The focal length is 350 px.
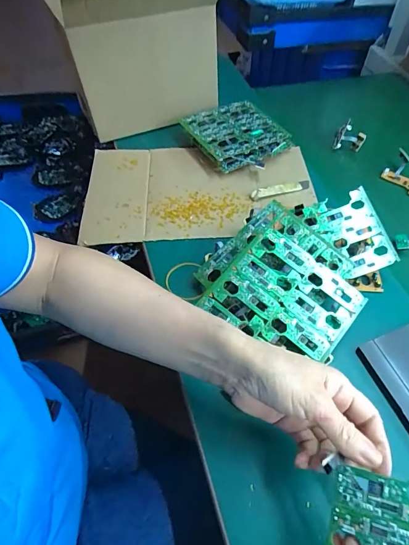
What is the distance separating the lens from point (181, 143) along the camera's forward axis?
63.0cm

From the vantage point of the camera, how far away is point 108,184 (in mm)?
574

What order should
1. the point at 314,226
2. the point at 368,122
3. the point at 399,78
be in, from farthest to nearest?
the point at 399,78
the point at 368,122
the point at 314,226

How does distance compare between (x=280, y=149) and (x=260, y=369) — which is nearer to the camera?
(x=260, y=369)

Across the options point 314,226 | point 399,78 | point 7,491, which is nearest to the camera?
point 7,491

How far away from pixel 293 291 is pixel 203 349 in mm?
141

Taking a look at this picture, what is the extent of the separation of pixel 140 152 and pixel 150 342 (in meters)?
0.40

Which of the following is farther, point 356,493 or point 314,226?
point 314,226

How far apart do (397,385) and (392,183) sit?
36.6cm

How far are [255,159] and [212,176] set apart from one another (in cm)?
7.6

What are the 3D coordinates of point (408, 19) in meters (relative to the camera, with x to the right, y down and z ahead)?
(0.467, -0.577, 0.759)

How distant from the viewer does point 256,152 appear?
22.43 inches

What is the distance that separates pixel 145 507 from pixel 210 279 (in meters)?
0.27

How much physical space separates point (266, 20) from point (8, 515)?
987mm

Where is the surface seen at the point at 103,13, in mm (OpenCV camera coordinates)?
(-134, -351, 498)

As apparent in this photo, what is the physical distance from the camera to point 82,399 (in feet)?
1.60

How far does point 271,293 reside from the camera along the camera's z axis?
0.38 m

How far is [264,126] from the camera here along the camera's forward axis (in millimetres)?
604

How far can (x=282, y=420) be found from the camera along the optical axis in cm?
29.3

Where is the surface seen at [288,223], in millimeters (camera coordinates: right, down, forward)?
(109, -62, 434)

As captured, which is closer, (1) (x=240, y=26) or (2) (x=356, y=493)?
(2) (x=356, y=493)

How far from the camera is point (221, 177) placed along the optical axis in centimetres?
56.5

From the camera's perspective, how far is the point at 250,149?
22.32 inches
